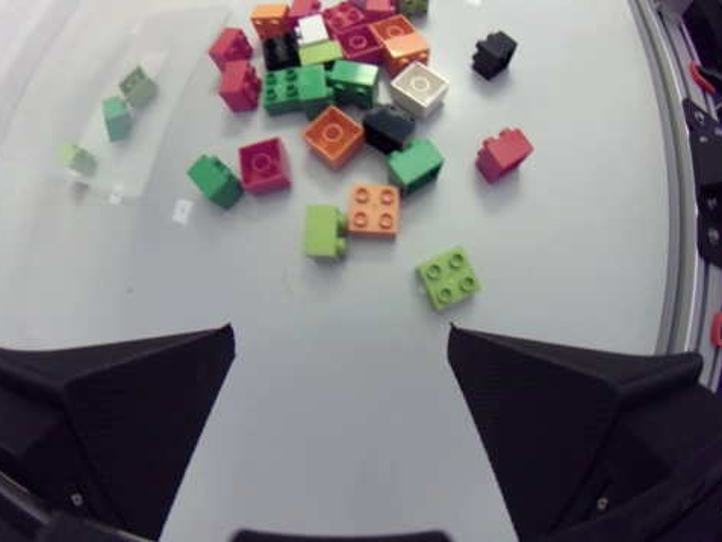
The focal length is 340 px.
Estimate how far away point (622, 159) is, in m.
0.219
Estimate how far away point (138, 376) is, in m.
0.055
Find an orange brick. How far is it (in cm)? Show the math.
Pixel: (373, 214)
Opposite edges: (350, 208), (399, 212)
Span in the image = √((399 − 350)² + (212 − 208)²) = 49 px
Real span ≈ 3.1 cm
Distance = focal length × real span ÷ span in the image = 340 × 3.1 ÷ 49 = 21.5 cm
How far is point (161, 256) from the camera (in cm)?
25.3
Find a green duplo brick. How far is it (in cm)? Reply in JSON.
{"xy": [351, 77], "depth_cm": 22.2}
